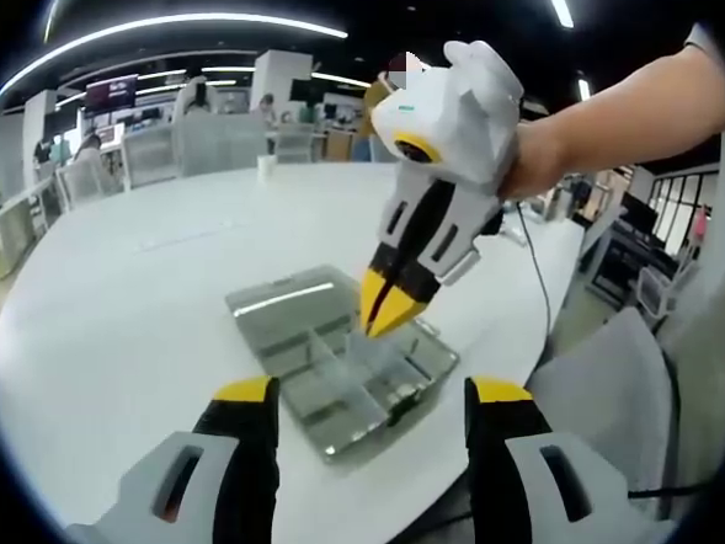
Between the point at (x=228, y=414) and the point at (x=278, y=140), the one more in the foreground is the point at (x=228, y=414).
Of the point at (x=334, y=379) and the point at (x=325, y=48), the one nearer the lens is the point at (x=334, y=379).
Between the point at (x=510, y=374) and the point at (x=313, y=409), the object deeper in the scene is the point at (x=510, y=374).
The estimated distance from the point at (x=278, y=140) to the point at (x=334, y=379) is 112.4 inches.
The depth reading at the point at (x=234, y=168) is 43.7 inches.
